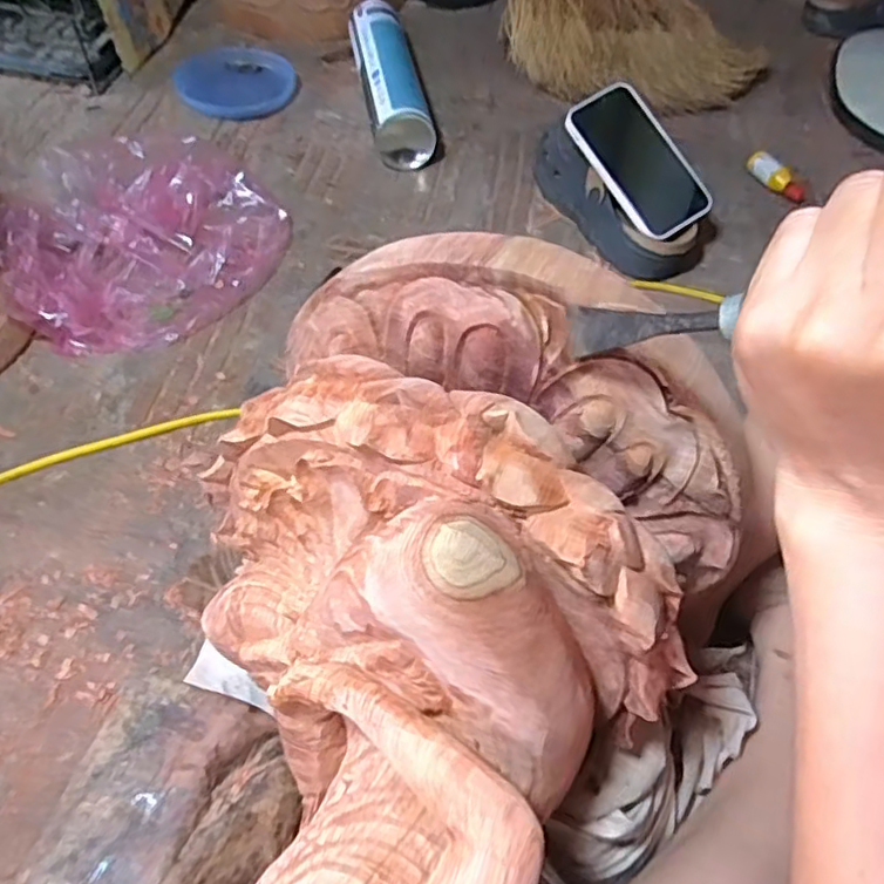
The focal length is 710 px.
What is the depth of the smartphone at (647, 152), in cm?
65.7
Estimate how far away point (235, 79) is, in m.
0.826
